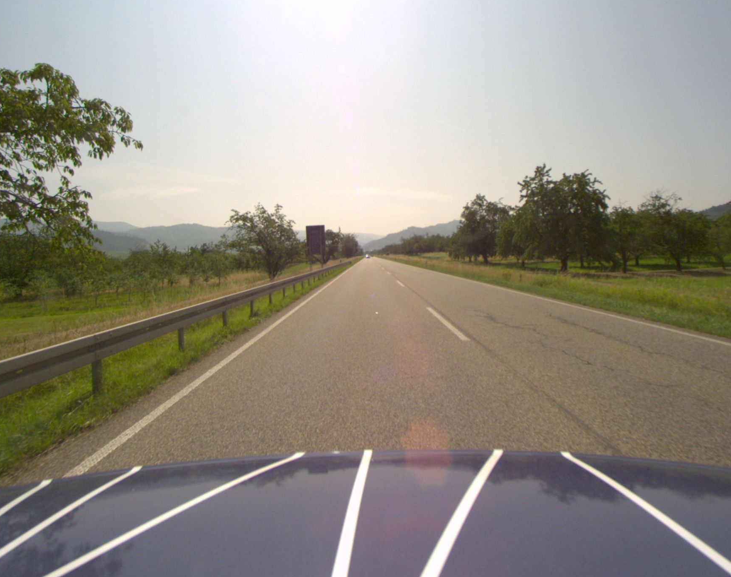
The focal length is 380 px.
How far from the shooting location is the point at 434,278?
24575 mm

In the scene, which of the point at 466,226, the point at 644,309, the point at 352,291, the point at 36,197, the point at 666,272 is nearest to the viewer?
the point at 36,197

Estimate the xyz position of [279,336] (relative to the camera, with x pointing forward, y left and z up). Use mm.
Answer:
(8394, 1836, -1007)

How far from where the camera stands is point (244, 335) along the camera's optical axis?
8390 mm

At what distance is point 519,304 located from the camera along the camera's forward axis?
39.1 feet

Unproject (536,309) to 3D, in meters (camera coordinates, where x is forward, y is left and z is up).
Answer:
(10.90, -4.87, -0.57)

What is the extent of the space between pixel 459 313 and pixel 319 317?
3809 mm

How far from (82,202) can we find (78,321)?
2277cm

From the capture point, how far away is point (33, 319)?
92.8ft

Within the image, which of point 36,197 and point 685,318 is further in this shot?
point 685,318

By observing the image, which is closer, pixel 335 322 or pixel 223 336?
pixel 223 336

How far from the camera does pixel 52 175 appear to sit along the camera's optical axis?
7.42m

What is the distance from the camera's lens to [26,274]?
200 ft

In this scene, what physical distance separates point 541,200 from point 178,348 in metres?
38.9

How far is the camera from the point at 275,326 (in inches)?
377

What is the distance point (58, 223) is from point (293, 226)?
24.5 metres

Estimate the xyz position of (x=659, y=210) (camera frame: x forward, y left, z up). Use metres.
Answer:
(45.71, -35.78, 9.48)

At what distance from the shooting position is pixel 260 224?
29020mm

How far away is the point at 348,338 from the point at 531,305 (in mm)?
6543

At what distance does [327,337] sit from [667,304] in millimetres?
9503

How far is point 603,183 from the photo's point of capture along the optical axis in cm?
3967

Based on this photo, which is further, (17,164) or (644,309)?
(644,309)

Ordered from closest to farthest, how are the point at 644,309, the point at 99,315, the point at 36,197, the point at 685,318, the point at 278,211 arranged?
the point at 36,197 < the point at 685,318 < the point at 644,309 < the point at 99,315 < the point at 278,211
